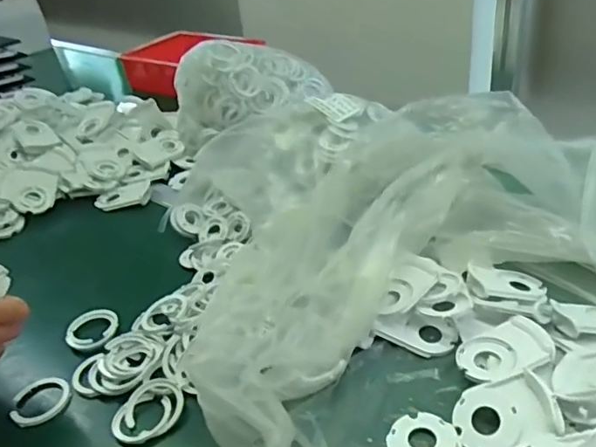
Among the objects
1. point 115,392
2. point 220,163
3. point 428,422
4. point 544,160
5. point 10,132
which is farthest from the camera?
point 10,132

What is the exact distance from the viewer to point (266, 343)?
549 millimetres

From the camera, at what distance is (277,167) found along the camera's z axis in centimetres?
70.3

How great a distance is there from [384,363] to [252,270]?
0.542ft

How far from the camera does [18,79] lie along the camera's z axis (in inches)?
48.51

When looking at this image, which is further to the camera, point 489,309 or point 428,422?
point 489,309

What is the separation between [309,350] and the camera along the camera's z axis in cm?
52.2

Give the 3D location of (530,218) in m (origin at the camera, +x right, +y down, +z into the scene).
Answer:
(0.261, -0.005, 0.600)

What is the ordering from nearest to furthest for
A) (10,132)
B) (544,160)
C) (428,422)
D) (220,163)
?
(428,422), (544,160), (220,163), (10,132)

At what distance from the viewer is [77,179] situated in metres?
0.87

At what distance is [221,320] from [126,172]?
468 millimetres

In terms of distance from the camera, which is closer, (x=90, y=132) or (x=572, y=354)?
(x=572, y=354)

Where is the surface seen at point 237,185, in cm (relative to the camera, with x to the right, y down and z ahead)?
(-8.2, -5.3, 76.1)

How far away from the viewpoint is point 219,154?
750 mm

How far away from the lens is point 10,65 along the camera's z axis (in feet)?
4.25

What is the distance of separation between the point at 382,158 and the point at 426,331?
232mm

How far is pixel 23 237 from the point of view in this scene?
2.750ft

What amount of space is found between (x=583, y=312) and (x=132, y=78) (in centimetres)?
117.2

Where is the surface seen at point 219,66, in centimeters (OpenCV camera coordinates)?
(-12.4, -24.9, 86.0)

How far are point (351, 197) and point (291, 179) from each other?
8.5 cm

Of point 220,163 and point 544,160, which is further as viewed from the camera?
point 220,163

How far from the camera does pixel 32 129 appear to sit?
0.99 meters

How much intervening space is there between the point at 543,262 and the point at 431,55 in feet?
6.13
